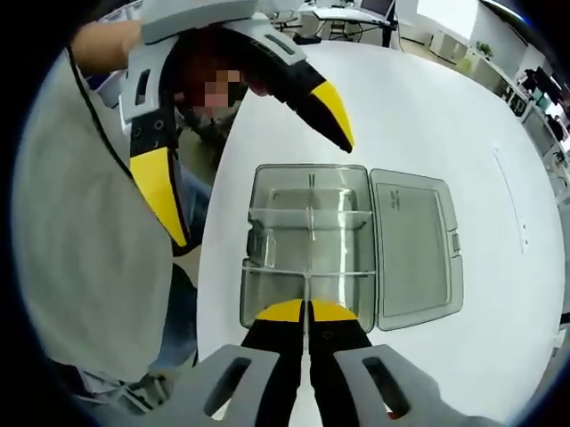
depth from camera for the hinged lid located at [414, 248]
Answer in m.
0.179m
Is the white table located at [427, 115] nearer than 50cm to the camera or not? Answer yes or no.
Yes
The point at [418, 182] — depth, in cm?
19.3cm
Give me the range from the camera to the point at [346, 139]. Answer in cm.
11.2cm
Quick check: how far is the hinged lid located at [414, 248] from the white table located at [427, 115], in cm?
29.3cm
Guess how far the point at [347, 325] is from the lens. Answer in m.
0.074m
